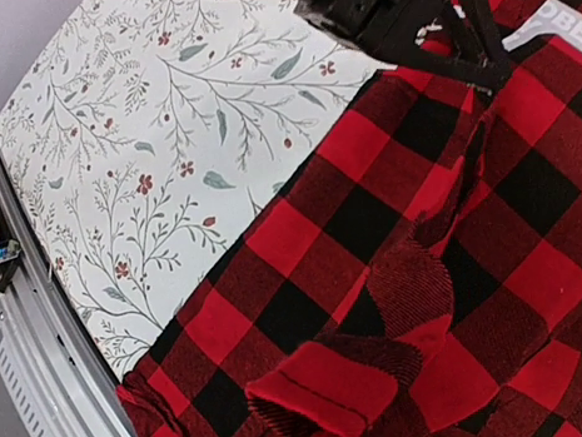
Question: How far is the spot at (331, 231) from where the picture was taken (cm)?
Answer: About 27.4 cm

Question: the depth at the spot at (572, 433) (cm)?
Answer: About 18.7 cm

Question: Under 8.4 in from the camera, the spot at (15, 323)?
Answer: No

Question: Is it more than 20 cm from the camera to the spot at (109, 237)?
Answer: Yes

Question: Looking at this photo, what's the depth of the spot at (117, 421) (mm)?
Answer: About 314 mm

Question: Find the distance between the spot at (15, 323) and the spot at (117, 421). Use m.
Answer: About 0.178 m

